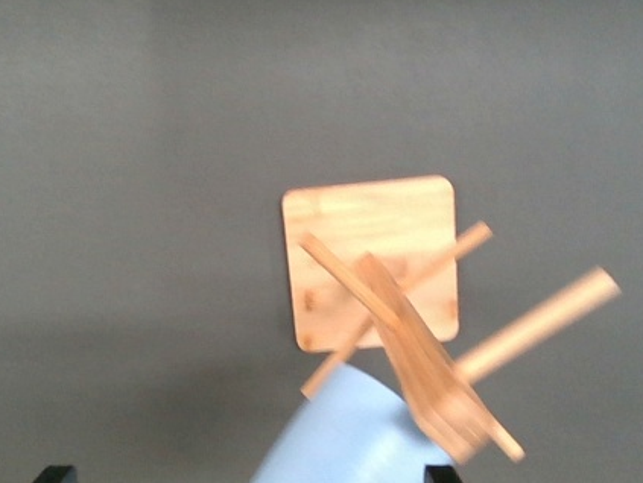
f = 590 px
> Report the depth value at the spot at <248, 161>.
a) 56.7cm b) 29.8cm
a) 56.7cm
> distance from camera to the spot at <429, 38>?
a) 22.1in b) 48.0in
a) 22.1in
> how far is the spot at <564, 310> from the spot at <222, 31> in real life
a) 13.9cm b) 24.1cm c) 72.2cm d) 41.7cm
d) 41.7cm
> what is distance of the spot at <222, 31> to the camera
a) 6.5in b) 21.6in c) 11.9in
b) 21.6in
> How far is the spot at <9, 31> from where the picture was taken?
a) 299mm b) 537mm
b) 537mm
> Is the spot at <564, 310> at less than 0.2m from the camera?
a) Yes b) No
b) No
